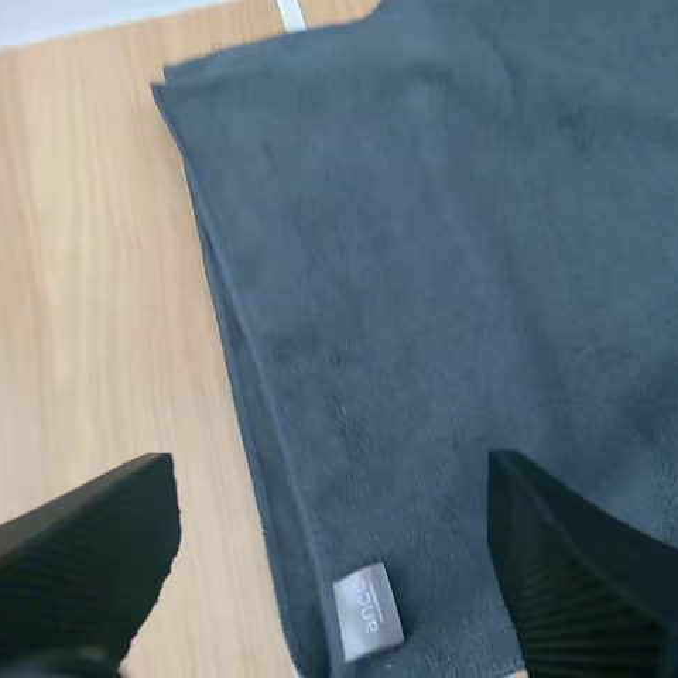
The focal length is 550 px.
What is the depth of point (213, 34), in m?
0.348
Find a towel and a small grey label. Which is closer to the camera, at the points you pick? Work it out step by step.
Towel: at (521, 283), depth ≈ 29.7 cm
Small grey label: at (363, 612), depth ≈ 25.3 cm
Depths: 25.3 < 29.7
Closer to the camera: small grey label
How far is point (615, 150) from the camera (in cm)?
31.8
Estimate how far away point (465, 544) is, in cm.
26.1
